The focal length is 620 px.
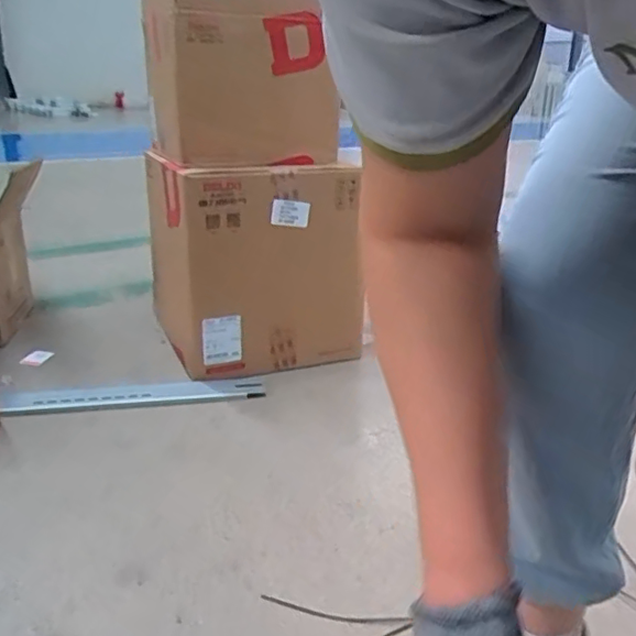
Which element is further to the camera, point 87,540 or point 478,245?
point 87,540

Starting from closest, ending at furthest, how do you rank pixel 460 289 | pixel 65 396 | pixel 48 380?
1. pixel 460 289
2. pixel 65 396
3. pixel 48 380

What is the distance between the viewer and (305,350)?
1.34m

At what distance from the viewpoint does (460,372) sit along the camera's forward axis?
371 millimetres

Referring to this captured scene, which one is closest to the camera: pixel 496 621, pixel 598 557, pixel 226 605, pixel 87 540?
pixel 496 621

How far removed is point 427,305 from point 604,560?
29.9cm

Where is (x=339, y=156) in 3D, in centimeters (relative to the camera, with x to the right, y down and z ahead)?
(4.8, -36.2, 139.0)

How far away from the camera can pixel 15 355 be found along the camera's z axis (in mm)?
1342

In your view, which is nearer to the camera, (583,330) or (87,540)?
(583,330)

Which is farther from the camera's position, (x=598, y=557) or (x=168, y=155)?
(x=168, y=155)

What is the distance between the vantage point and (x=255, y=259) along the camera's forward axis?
124.9cm

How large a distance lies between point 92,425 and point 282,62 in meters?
0.80

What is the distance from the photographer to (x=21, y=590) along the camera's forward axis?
2.535ft

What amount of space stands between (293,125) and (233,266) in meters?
0.32

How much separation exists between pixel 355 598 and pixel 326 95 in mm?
994

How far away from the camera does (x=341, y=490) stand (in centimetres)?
97.0

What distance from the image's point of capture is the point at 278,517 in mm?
907

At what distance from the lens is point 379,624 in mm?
730

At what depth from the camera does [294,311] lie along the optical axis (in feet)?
4.33

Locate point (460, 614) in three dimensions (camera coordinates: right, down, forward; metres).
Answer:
(0.070, 0.145, 0.308)

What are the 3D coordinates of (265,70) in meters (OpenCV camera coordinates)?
(-0.104, -0.493, 1.231)

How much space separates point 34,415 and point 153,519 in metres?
0.42

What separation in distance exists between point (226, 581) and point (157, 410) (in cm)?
47.4
